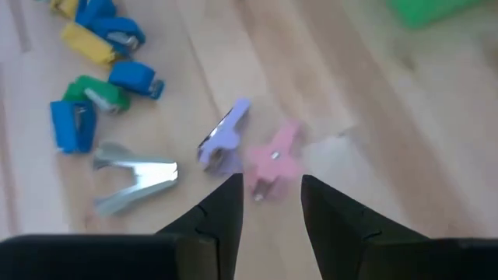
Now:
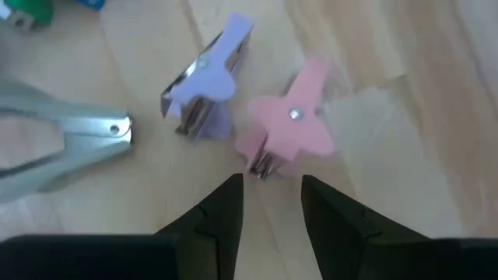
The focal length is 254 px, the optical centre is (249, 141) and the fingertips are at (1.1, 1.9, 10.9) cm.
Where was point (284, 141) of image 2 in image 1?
[268, 170]
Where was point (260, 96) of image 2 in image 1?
[254, 145]
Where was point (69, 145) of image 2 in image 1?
[137, 182]
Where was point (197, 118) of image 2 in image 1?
[217, 162]
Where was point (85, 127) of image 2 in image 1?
[147, 170]
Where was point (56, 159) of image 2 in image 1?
[129, 191]
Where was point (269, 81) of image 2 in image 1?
[264, 136]
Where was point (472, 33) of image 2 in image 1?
[401, 97]
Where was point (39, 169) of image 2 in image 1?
[118, 198]
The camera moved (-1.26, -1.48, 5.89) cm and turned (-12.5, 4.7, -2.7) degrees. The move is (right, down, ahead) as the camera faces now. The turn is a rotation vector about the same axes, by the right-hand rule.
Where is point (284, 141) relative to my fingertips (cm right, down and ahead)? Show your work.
Match in image 1: (268, 170)
Lens distortion: small
Corrected for the turn = (268, 170) rotated by (12.5, -4.7, 2.7) degrees = (247, 115)
Parallax in x = 247 − 284 = -37 px
Pixels from centre = 247 − 249 = -2 px
Depth = (focal length × move right − pixels from centre × move ahead) / parallax = (254 × (-1.26) − (-2) × 5.89) / (-37) = (-320.04 − (-11.78)) / (-37) = -308.26 / (-37) = 8.3 cm
Right of the camera = (x − centre x) × depth / focal length = (284 − 249) × 8.3 / 254 = 1.1 cm
Down from the camera = (y − centre y) × depth / focal length = (141 − 141) × 8.3 / 254 = 0.0 cm
From the fingertips = (right, down, depth) − fingertips = (1.1, 0.0, 8.3) − (1.1, 1.9, 10.9) = (0.0, -1.9, -2.6) cm
Would closing now pinch that exact spot? no
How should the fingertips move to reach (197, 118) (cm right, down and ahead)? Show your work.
Match in image 1: (217, 162)
Lens distortion: small
Corrected for the turn = (217, 162) rotated by (12.5, -4.7, 2.7) degrees = (196, 104)
Parallax in y = 104 − 118 = -14 px
Pixels from centre = 104 − 141 = -37 px
Depth = (focal length × move down − pixels from centre × move ahead) / parallax = (254 × (-1.48) − (-37) × 5.89) / (-14) = (-375.92 − (-217.93)) / (-14) = -157.99 / (-14) = 11.3 cm
Right of the camera = (x − centre x) × depth / focal length = (197 − 249) × 11.3 / 254 = -2.3 cm
Down from the camera = (y − centre y) × depth / focal length = (118 − 141) × 11.3 / 254 = -1.0 cm
From the fingertips = (right, down, depth) − fingertips = (-2.3, -1.0, 11.3) − (1.1, 1.9, 10.9) = (-3.4, -2.9, 0.4) cm
Would closing now pinch that exact spot? no
